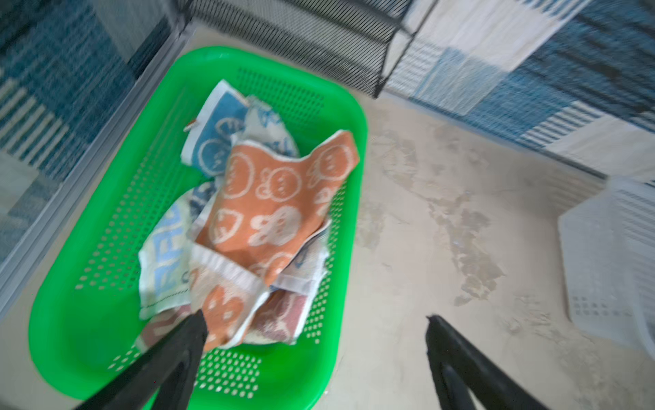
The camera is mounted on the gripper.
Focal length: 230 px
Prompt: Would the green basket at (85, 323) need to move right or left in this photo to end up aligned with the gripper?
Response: right

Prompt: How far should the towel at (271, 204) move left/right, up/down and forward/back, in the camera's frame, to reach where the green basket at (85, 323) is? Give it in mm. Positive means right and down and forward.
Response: -160, 103, -71

